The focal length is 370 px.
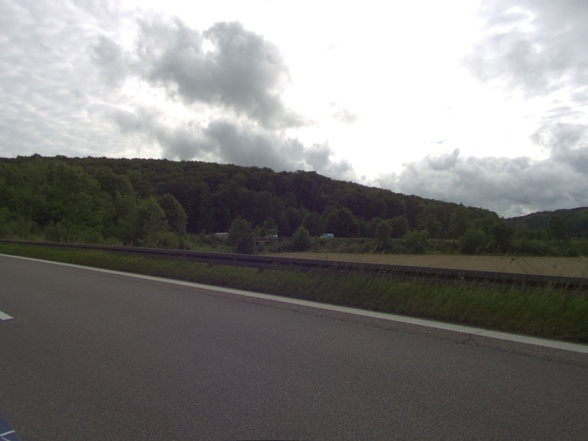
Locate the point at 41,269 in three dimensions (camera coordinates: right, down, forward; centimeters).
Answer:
(-844, 159, 1168)

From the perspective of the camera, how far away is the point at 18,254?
17867mm

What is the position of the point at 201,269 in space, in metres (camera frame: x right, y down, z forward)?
(-2.50, 1.26, 9.66)

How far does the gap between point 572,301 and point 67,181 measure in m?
80.2

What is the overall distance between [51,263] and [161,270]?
6.83 m

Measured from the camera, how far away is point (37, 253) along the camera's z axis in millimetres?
16473

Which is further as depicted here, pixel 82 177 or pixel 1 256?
pixel 82 177

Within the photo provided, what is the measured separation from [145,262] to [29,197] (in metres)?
82.4

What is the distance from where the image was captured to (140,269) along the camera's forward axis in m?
11.0

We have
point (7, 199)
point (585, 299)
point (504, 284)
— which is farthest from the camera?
point (7, 199)

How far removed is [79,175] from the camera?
70.6 m

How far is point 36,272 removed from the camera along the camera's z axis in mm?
11024

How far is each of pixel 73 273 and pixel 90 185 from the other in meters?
69.7

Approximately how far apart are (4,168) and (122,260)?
7852 cm

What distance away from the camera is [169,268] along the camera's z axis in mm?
10163

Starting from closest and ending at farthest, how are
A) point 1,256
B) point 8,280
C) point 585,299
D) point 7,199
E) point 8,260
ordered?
point 585,299 < point 8,280 < point 8,260 < point 1,256 < point 7,199

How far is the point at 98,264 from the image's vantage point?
41.1 feet

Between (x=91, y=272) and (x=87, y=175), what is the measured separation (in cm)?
7180

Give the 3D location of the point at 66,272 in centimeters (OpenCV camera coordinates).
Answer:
(-720, 161, 1111)

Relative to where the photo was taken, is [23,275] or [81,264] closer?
[23,275]

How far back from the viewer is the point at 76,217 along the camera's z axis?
71.2m

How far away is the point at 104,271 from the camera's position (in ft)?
37.0

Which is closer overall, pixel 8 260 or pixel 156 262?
pixel 156 262
